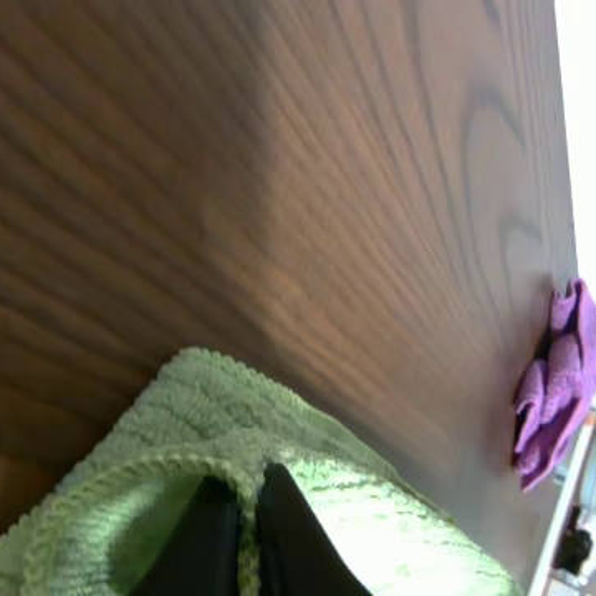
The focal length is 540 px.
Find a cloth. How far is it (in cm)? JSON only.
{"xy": [563, 373], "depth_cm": 44.0}
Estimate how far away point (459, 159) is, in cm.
23.3
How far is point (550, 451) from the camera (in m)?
0.47
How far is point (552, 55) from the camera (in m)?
0.30
